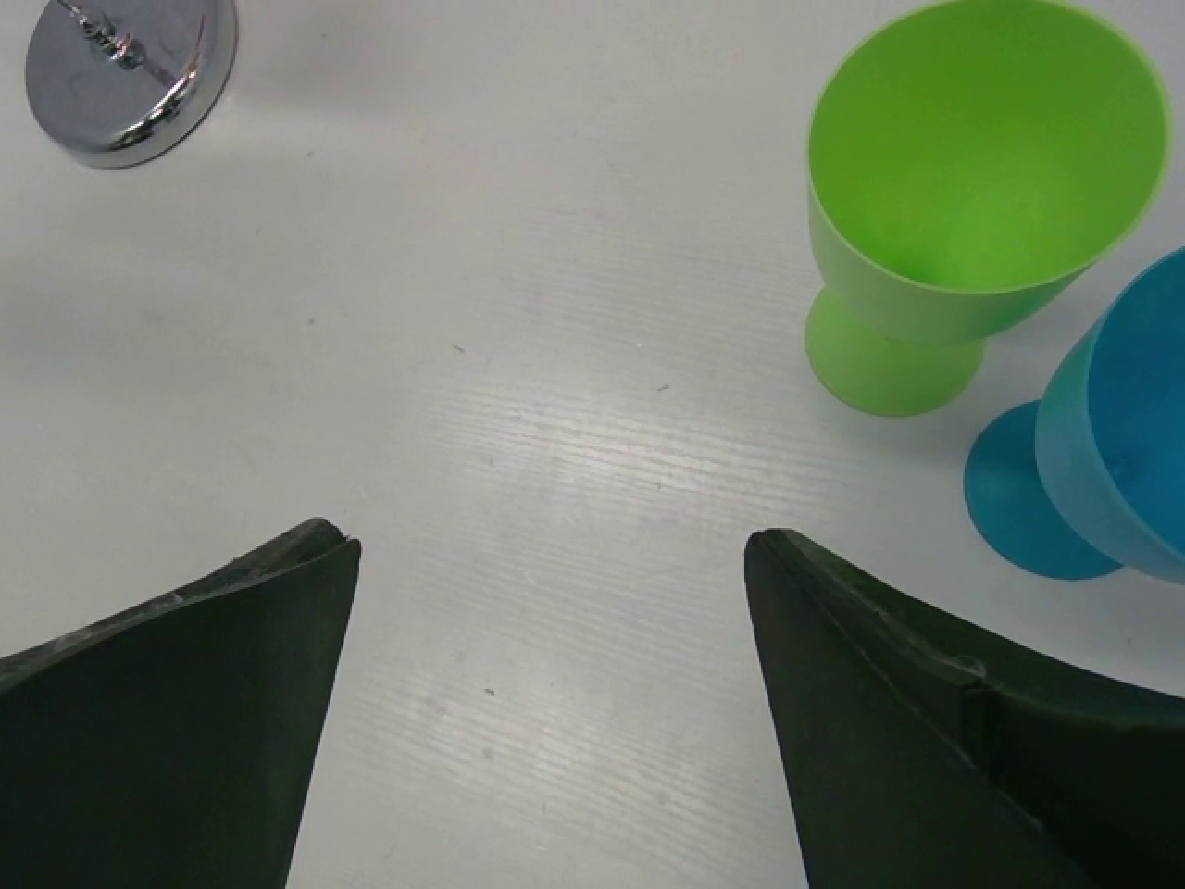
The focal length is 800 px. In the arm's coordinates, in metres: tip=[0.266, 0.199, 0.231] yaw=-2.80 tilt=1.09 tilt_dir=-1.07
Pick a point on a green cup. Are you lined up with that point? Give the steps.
Green cup: pixel (989, 137)
Going straight down, the gripper lands at: (693, 575)
Offset right in the image ≈ 0.107 m
Offset up in the image ≈ 0.124 m
Image right, in the arm's axes = (cos(yaw), sin(yaw)) = (cos(-2.80), sin(-2.80)) = (-0.942, -0.335)
Image up, in the arm's axes = (-sin(yaw), cos(yaw)) = (0.335, -0.942)
Move = offset right * image right + offset up * image up = 0.107 * (-0.942, -0.335) + 0.124 * (0.335, -0.942) = (-0.059, -0.153) m
Target = tip + move = (0.266, 0.199) + (-0.059, -0.153) = (0.207, 0.046) m
Distance to move = sqrt((-0.059)^2 + (-0.153)^2) = 0.164 m
Lined up (within 0.02 m)? 0.164 >= 0.02, so no
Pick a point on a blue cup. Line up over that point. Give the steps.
Blue cup: pixel (1169, 471)
Going straight down, the gripper lands at: (693, 575)
Offset right in the image ≈ 0.166 m
Offset up in the image ≈ 0.031 m
Image right, in the arm's axes = (cos(yaw), sin(yaw)) = (cos(-2.80), sin(-2.80)) = (-0.942, -0.335)
Image up, in the arm's axes = (-sin(yaw), cos(yaw)) = (0.335, -0.942)
Move = offset right * image right + offset up * image up = 0.166 * (-0.942, -0.335) + 0.031 * (0.335, -0.942) = (-0.146, -0.085) m
Target = tip + move = (0.266, 0.199) + (-0.146, -0.085) = (0.120, 0.114) m
Distance to move = sqrt((-0.146)^2 + (-0.085)^2) = 0.169 m
Already lined up (within 0.02 m)? 0.169 >= 0.02, so no
